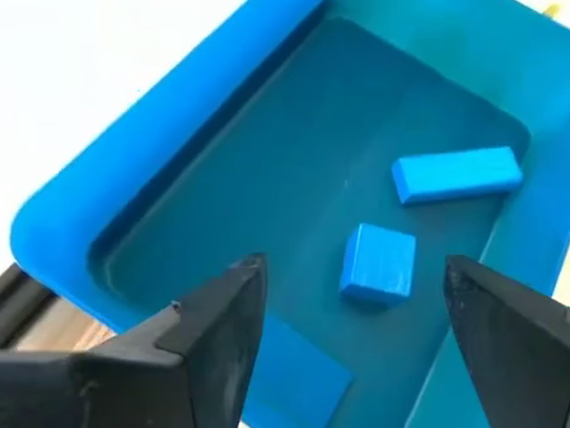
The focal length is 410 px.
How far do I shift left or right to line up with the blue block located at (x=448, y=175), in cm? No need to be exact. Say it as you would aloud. six centimetres to the right
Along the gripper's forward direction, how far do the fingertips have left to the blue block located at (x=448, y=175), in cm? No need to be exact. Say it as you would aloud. thirteen centimetres
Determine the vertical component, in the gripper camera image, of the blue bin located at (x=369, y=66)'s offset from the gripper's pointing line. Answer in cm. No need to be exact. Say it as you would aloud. five centimetres up
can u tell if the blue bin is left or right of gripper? right
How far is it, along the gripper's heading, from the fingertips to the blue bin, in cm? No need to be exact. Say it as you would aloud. twenty centimetres
